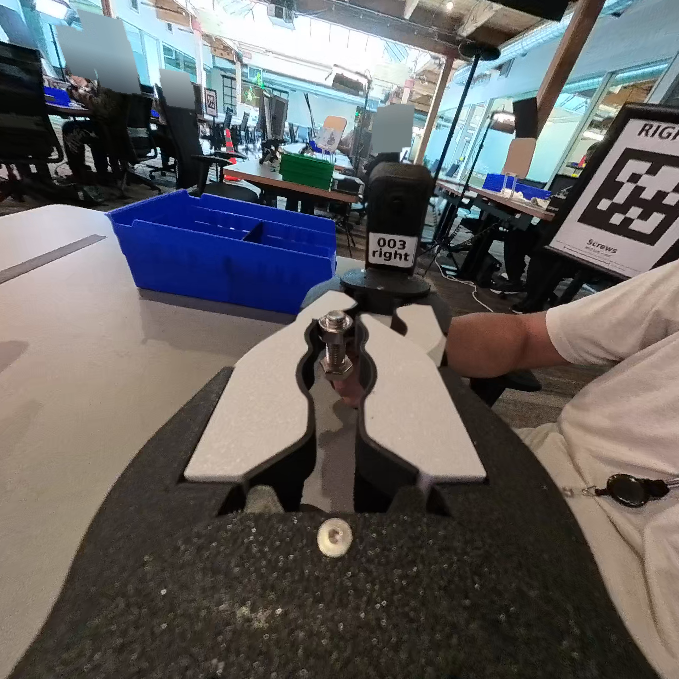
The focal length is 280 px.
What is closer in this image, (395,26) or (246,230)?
(246,230)

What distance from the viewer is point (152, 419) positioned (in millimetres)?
252

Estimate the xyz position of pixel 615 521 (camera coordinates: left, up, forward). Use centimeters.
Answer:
(-28.5, -18.8, 29.4)

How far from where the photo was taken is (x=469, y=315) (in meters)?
0.431

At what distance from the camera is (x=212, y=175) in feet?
14.604

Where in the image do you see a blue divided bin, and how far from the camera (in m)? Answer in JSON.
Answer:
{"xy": [220, 253], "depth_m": 0.369}

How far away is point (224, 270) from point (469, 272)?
10.220 feet

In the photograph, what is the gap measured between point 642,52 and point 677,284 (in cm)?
523.5

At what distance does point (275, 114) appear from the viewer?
99.66 inches

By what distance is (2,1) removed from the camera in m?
3.897

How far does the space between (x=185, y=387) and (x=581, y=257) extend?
87.3 centimetres

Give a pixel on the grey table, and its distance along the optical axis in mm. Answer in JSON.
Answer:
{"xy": [73, 349], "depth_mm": 298}

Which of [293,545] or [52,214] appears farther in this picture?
[52,214]

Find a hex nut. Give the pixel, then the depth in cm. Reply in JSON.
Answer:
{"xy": [334, 324], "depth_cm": 13.1}

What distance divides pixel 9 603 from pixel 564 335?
22.15 inches

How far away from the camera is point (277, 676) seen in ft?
0.118

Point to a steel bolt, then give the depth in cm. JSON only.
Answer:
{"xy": [335, 347], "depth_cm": 14.0}

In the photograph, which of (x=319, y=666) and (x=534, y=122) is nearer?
(x=319, y=666)

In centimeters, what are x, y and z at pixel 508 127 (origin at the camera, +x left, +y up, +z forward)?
(-138.0, 173.2, 232.8)

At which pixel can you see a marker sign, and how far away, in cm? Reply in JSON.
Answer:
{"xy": [624, 195], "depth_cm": 60.4}

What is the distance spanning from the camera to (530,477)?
0.062 m

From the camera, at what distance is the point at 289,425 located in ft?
0.242
